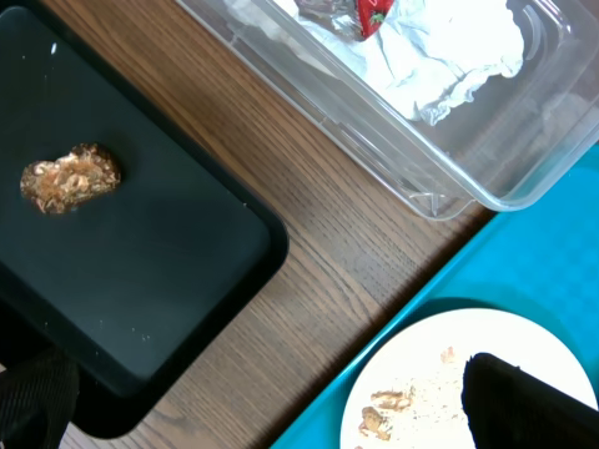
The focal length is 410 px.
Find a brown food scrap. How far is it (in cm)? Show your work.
Position in the image: (66, 181)
Edge pixels: (26, 197), (112, 160)
Size in the image = √((112 − 26)² + (197 − 160)²) = 94 px
Physical size ≈ 6.4 cm
Depth = focal length × physical size ÷ size in the image = 410 × 6.4 ÷ 94 = 27.9 cm
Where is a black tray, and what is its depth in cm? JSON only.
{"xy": [116, 281], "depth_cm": 29.6}
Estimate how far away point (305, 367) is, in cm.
30.5
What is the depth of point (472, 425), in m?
0.092
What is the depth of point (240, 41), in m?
0.292
